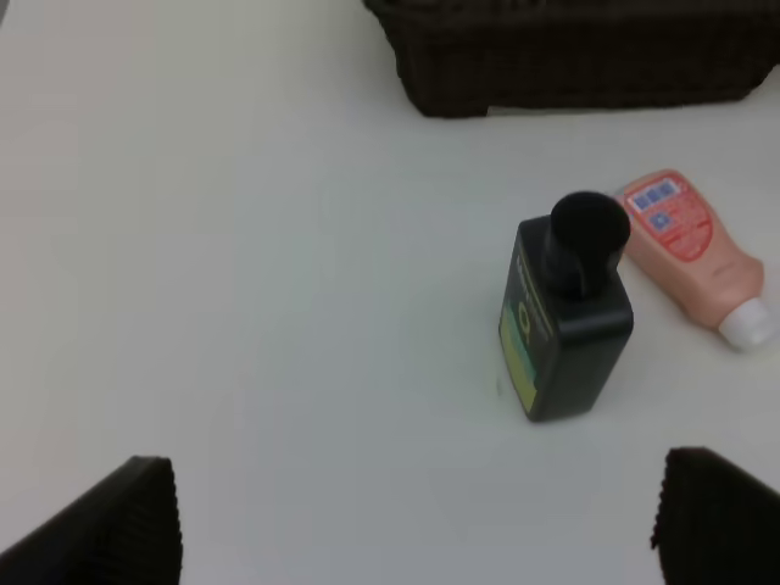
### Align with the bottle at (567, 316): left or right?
The bottle at (567, 316)? right.

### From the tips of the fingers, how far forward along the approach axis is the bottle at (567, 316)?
About 18.3 cm, forward only.

